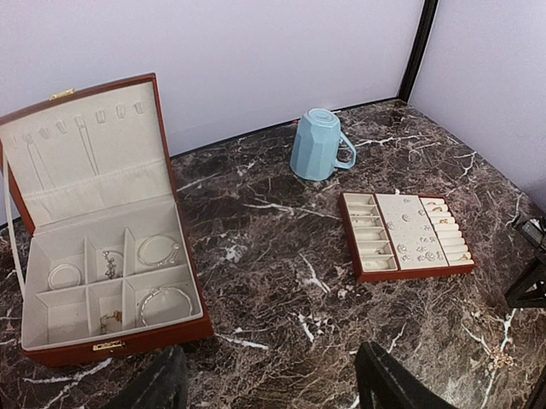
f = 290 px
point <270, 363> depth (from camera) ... 30.3 centimetres
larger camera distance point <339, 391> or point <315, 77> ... point <315, 77>
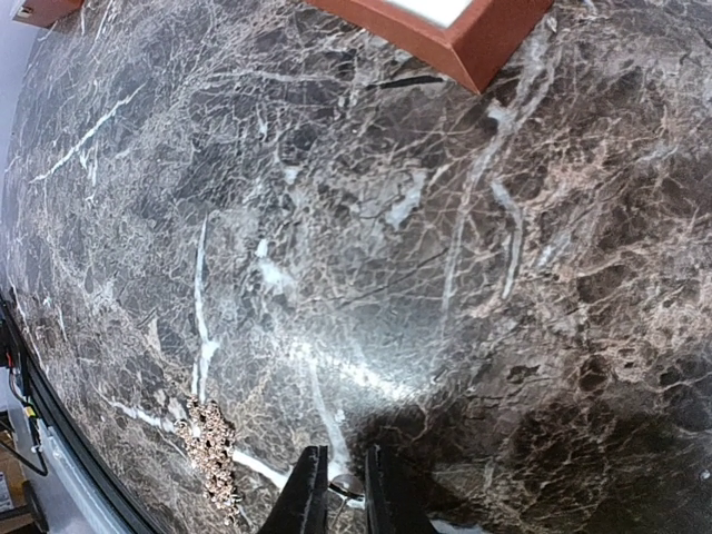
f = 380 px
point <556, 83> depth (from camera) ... 7.0 centimetres
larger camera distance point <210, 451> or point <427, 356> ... point <210, 451>
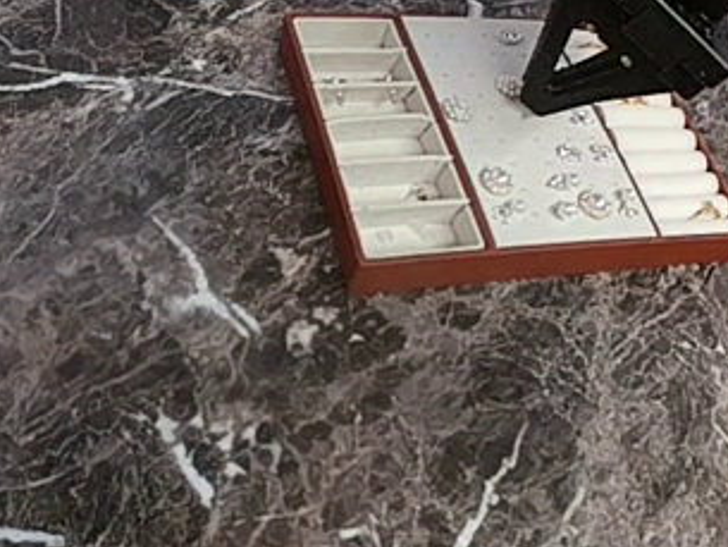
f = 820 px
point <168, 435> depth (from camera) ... 29.3 centimetres
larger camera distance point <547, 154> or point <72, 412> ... point <547, 154>
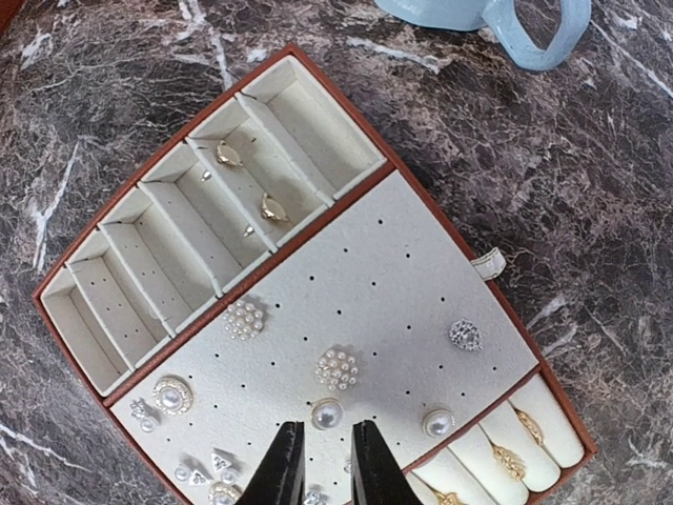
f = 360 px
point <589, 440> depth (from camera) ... 11.2 centimetres
